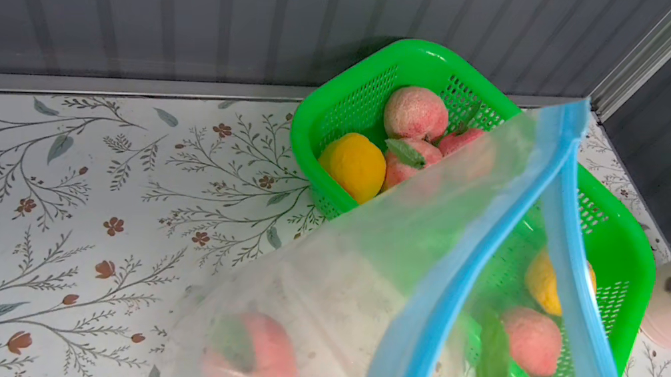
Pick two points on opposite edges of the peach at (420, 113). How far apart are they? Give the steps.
True size ~ 7.3 cm
Edges: (384, 111), (448, 115)
Size in pixels = sqrt((448 - 384)**2 + (115 - 111)**2) = 64 px
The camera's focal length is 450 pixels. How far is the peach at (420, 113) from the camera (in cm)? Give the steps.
Depth = focal length * true size / size in pixels = 450 * 7.3 / 64 = 51.3 cm
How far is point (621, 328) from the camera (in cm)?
43.2
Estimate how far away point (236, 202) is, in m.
0.458
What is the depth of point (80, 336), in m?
0.356
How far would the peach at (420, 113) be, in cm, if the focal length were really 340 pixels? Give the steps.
Depth = focal length * true size / size in pixels = 340 * 7.3 / 64 = 38.8 cm
